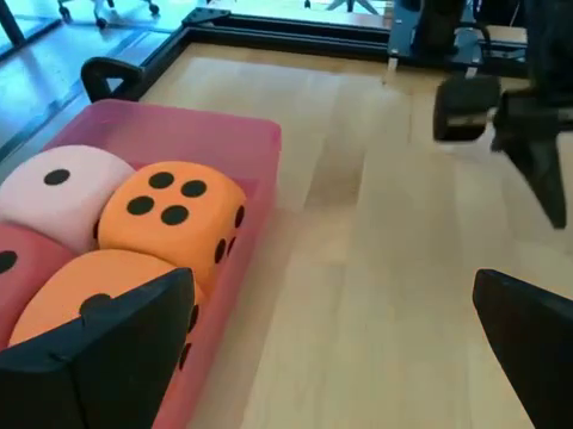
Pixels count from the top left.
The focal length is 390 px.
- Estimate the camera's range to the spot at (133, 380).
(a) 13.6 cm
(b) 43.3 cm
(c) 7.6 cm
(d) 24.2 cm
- (c)
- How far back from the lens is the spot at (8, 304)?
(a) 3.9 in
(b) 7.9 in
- (b)
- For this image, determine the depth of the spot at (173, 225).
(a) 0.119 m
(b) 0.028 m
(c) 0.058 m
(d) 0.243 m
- (d)
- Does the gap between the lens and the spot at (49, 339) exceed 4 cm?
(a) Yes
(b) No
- (a)
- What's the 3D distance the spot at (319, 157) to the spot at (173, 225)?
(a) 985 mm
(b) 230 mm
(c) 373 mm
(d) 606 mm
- (b)
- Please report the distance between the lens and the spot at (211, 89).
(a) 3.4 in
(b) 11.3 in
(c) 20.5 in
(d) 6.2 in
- (c)
